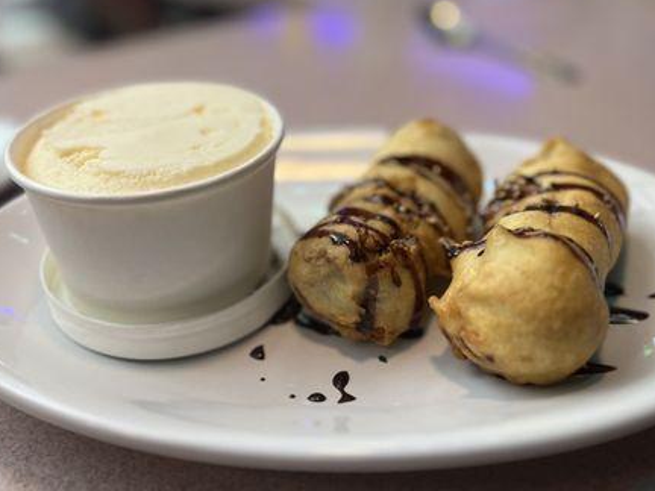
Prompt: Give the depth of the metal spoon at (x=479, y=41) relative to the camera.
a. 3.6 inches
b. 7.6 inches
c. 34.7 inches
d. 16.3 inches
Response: c

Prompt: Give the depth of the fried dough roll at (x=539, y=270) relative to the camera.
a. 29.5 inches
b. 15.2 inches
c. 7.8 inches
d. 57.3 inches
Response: b

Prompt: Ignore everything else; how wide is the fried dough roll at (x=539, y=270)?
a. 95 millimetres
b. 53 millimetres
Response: b

